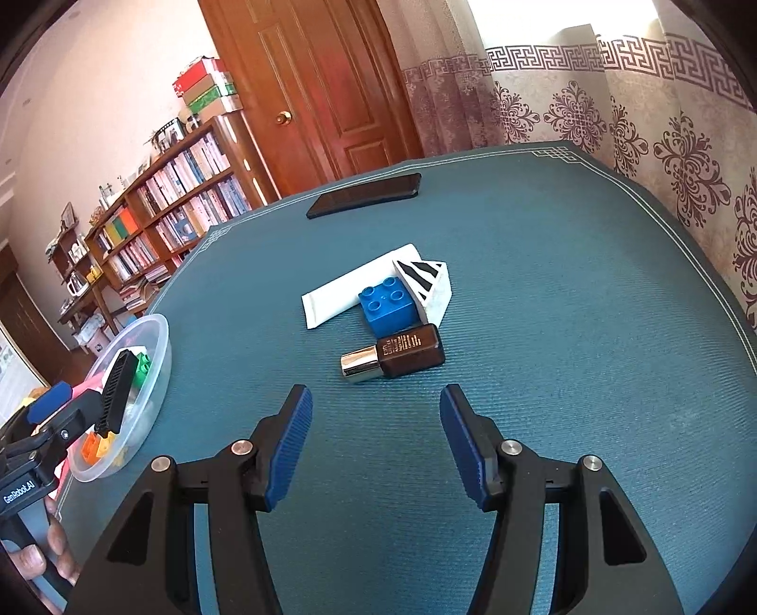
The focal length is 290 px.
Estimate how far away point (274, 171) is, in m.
1.27
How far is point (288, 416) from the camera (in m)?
0.09
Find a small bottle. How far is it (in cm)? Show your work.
Location: (411, 351)
Endpoints: (342, 370), (441, 342)
Size in the image = sqrt((441 - 342)^2 + (370 - 342)^2) = 103 px
Real size: about 6.0 cm
Depth = focal length * real size / size in the image = 290 * 6.0 / 103 = 16.9 cm
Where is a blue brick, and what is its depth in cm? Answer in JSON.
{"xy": [390, 310], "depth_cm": 18.5}
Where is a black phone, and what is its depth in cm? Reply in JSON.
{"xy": [392, 188], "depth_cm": 36.5}
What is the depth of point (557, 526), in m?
0.08
